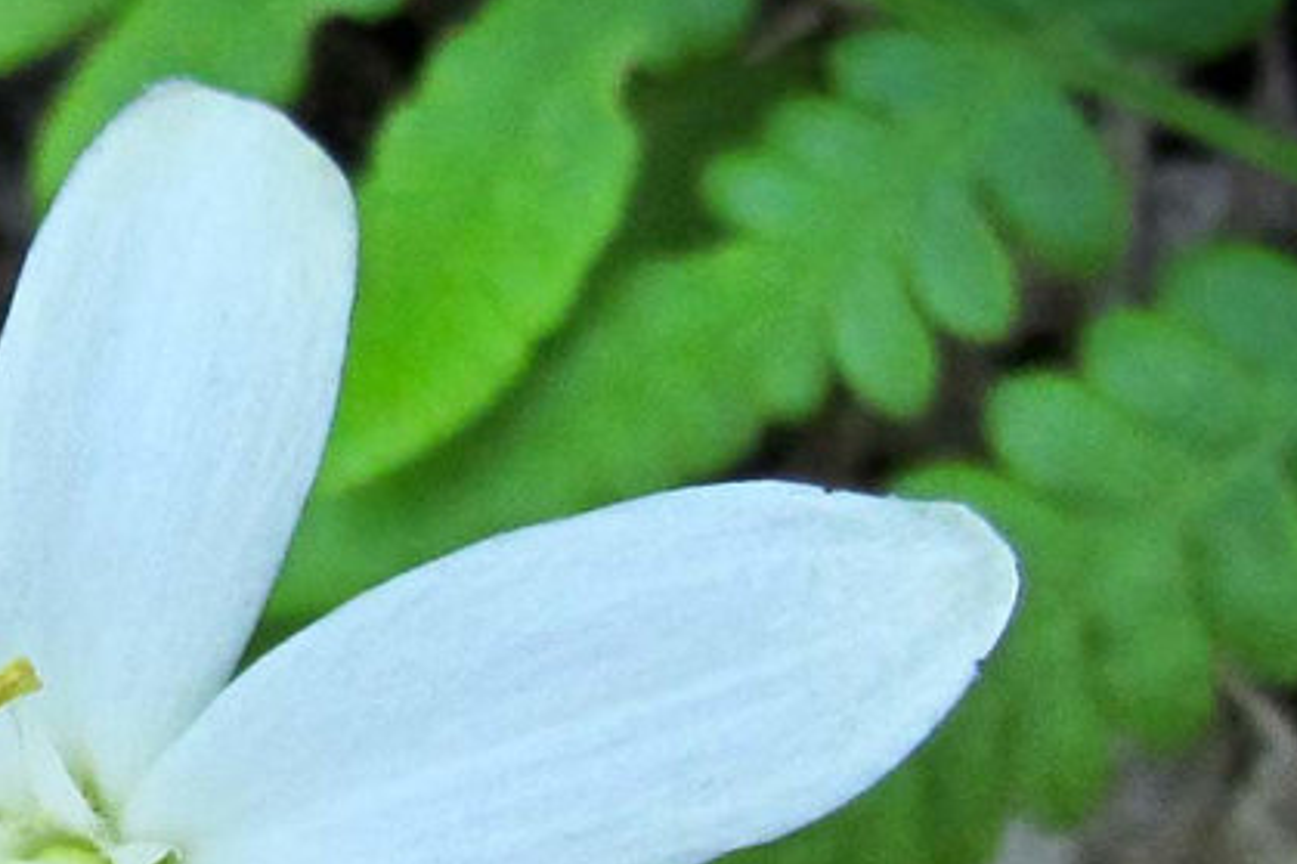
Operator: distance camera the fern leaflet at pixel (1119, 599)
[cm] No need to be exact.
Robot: Roughly 9 cm from the viewpoint.
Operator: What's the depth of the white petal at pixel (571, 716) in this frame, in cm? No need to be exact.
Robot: That's 8 cm.
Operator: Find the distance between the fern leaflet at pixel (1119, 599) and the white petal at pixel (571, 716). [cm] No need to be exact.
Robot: About 2 cm.
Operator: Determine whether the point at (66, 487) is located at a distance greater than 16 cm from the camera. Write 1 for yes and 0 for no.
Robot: 0
